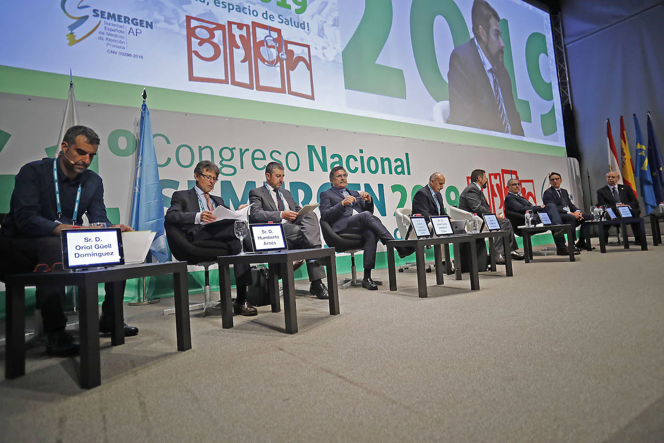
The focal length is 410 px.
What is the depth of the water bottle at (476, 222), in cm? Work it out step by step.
Edge pixels: (475, 213), (476, 233)
Actual size: about 20.6 cm
Size in pixels = sqrt((476 - 475)^2 + (233 - 213)^2) = 20 px
Depth = focal length * actual size / size in pixels = 410 * 20.6 / 20 = 422.3 cm
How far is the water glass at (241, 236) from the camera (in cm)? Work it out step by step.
Edge pixels: (241, 220), (241, 254)
Actual size: about 19.2 cm
Size in pixels = 254 - 220 = 34 px
Depth = focal length * actual size / size in pixels = 410 * 19.2 / 34 = 231.5 cm
